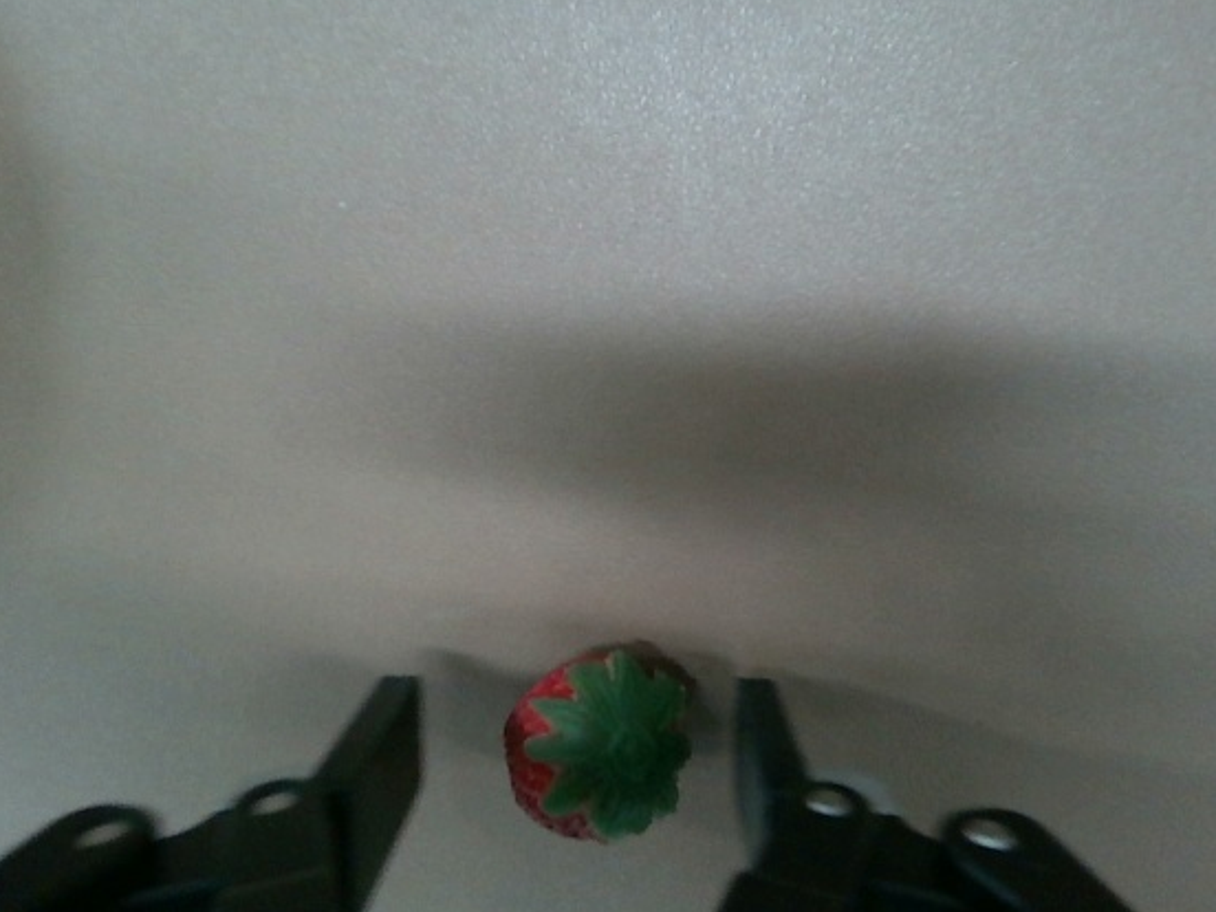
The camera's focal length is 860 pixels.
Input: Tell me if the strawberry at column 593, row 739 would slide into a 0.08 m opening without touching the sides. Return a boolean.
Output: true
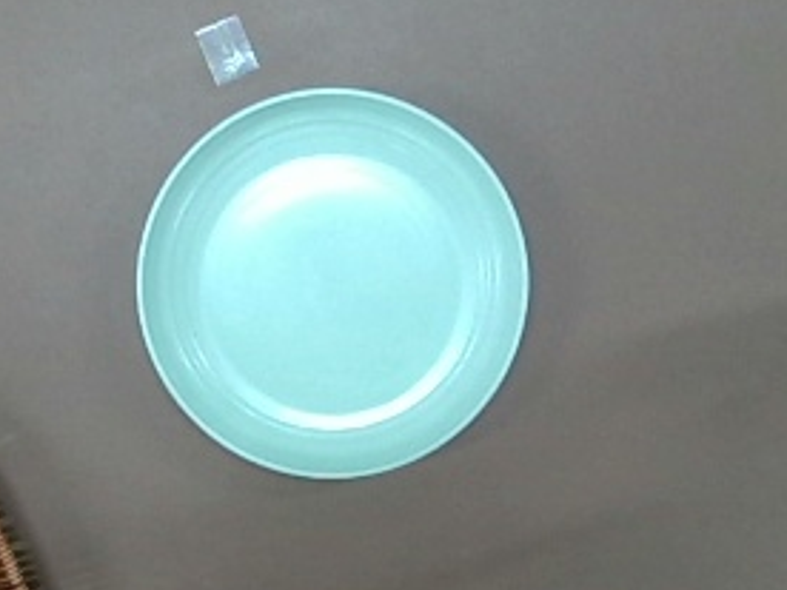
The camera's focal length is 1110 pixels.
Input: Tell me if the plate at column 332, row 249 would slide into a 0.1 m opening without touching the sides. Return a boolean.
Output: false
